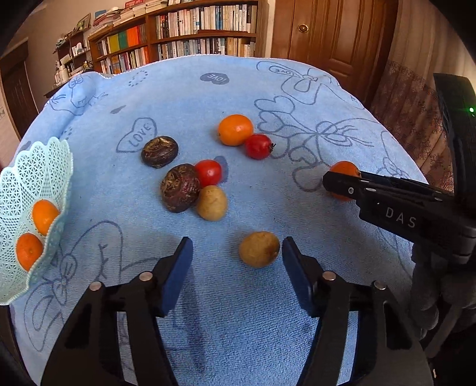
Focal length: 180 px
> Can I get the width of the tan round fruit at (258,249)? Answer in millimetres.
approximately 25 millimetres
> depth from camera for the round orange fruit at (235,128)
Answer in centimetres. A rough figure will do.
approximately 19 centimetres
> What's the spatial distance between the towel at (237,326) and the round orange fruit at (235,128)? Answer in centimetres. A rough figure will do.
approximately 18 centimetres
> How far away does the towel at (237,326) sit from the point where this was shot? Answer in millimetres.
approximately 99 millimetres
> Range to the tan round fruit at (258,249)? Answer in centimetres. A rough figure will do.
approximately 12 centimetres
